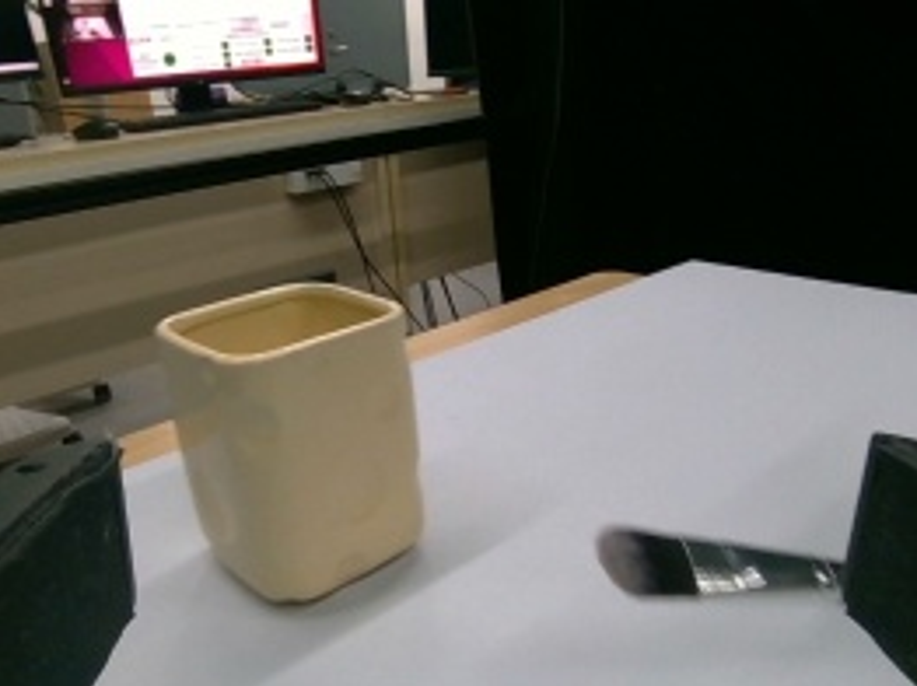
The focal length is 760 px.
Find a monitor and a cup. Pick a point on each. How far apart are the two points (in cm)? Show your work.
Monitor: pixel (127, 43), depth ≈ 164.7 cm
Cup: pixel (281, 358), depth ≈ 25.7 cm
Gap across the image ≈ 97.4 cm
Depth gap = 164.7 - 25.7 = 139.0 cm
Straight-line distance = √(gap across the image² + depth gap²) = √(97.4² + 139.0²) = 169.7 cm
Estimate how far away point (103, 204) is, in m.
1.084
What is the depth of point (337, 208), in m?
1.669
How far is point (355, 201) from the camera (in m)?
1.689
